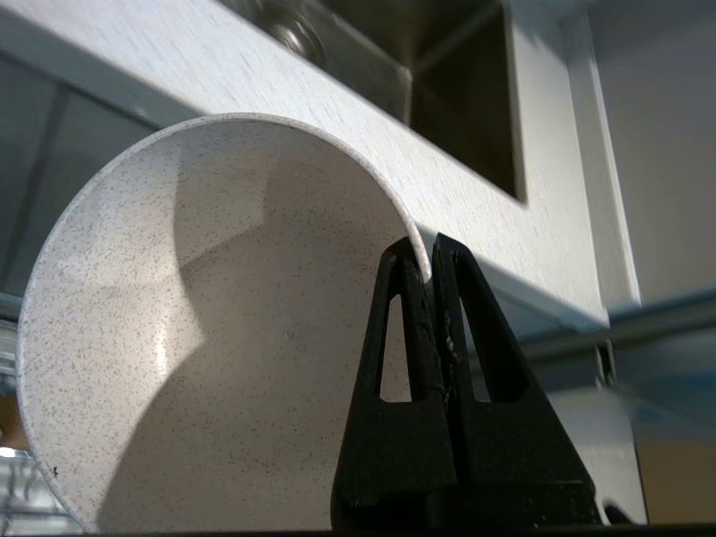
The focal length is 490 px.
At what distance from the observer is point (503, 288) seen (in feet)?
1.618

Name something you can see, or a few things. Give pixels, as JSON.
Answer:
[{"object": "white bowl", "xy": [210, 328]}]

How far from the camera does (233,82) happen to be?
0.361 meters

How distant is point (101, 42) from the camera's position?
0.314 metres

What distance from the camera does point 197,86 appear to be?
343 millimetres

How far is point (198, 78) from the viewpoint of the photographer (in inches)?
13.60

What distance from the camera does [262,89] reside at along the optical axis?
1.228ft

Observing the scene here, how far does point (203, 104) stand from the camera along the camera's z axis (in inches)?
13.44

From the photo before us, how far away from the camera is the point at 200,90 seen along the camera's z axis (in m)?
0.344
